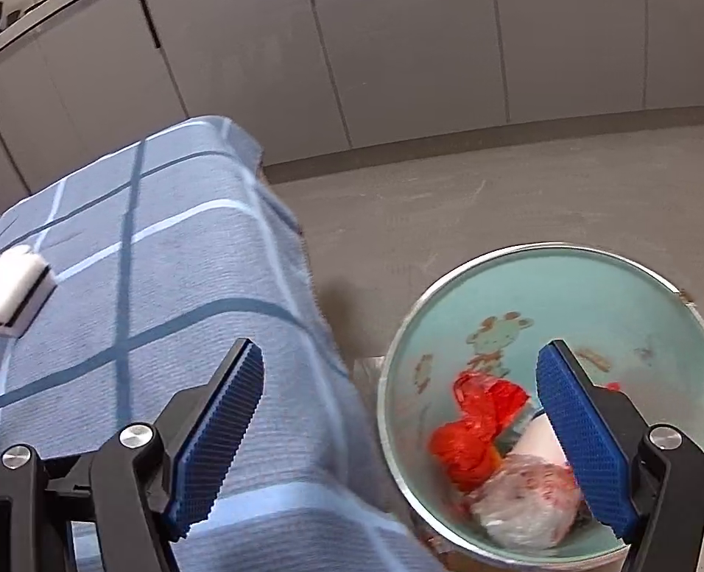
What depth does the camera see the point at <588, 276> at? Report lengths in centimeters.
Roughly 29.8 centimeters.
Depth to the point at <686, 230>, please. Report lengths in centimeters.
Roughly 78.2 centimeters.
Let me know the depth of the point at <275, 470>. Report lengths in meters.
Roughly 0.147 meters.
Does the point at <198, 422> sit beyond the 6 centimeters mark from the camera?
Yep.
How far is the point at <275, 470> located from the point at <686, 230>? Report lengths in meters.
Roughly 0.993 meters.
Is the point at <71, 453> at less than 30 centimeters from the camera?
Yep.
